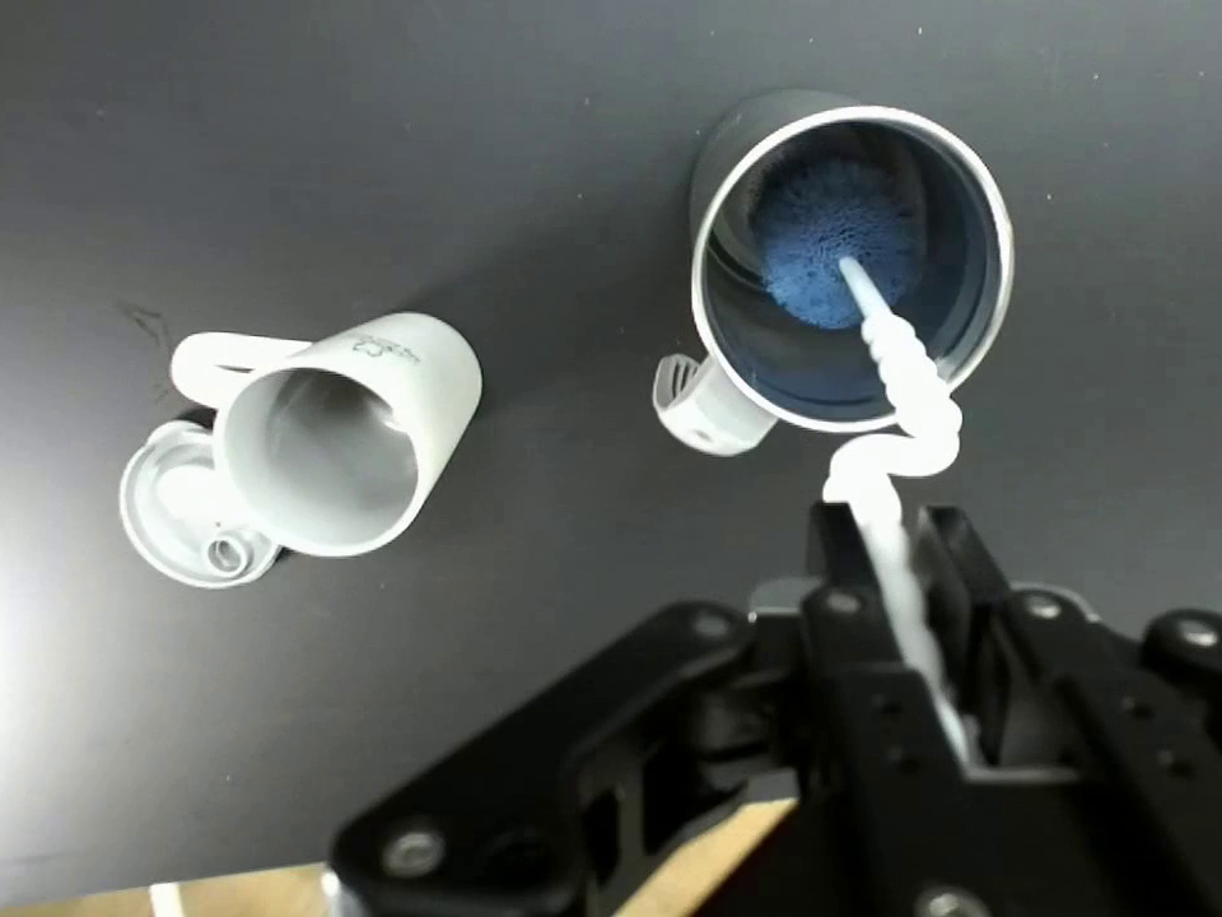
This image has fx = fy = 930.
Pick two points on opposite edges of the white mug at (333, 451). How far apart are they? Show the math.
Actual size ≈ 8.9 cm
Opposite edges: (322, 340), (344, 555)
Apparent size = sqrt((344 - 322)^2 + (555 - 340)^2) = 216 px
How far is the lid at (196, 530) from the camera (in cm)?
49.3
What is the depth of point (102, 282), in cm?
47.1
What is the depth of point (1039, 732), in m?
0.109
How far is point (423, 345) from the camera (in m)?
0.431
